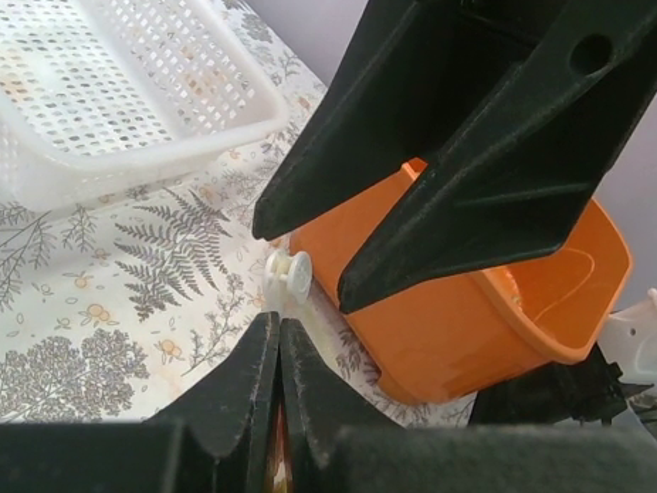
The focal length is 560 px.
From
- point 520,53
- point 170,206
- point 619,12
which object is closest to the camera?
point 619,12

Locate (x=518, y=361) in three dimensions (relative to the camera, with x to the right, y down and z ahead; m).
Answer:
(0.152, 0.093, 0.457)

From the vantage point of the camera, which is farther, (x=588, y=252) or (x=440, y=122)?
(x=588, y=252)

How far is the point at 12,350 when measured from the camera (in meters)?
0.337

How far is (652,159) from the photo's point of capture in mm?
747

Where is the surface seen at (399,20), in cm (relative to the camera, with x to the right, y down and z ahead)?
(1.9, -6.0, 15.2)

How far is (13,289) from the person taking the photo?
0.360 m

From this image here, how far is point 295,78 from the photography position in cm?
78.5

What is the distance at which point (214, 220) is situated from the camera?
52.1 cm

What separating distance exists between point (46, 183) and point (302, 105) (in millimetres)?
455

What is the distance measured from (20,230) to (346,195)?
1.030ft

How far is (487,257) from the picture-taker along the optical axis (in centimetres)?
16.5

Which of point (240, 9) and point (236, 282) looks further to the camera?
point (240, 9)

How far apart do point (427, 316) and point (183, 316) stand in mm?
202

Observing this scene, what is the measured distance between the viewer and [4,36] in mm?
477

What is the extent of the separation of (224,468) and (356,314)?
0.483 metres

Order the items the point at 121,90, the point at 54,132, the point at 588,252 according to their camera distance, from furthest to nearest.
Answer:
the point at 588,252 > the point at 121,90 > the point at 54,132

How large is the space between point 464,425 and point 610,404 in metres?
0.139

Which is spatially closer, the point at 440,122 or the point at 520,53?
the point at 520,53

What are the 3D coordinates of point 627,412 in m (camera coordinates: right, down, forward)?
(0.426, 0.237, 0.818)

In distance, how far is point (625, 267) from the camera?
64.9 centimetres

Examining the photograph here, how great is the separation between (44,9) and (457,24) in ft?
1.682

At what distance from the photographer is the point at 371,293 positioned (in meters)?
0.141
